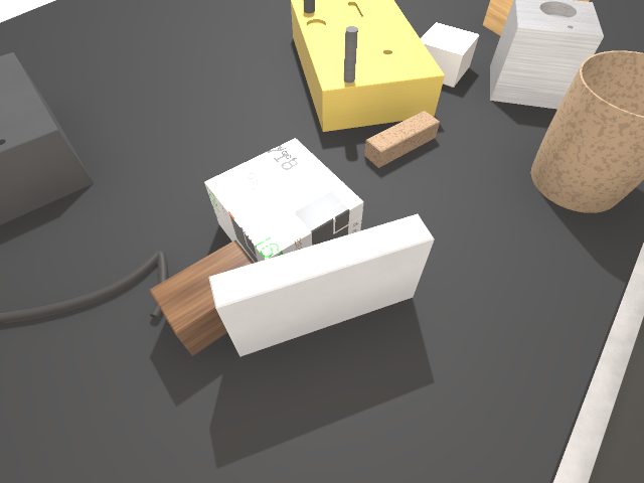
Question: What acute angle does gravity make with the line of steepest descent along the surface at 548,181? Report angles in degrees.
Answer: around 6 degrees

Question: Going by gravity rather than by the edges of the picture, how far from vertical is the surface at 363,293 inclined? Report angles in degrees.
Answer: around 0 degrees

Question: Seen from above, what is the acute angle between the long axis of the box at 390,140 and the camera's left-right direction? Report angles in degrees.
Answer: around 35 degrees

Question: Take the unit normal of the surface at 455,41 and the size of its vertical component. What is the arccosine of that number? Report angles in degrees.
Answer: around 0 degrees

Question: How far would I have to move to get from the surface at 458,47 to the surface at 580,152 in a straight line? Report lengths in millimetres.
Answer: around 160 millimetres

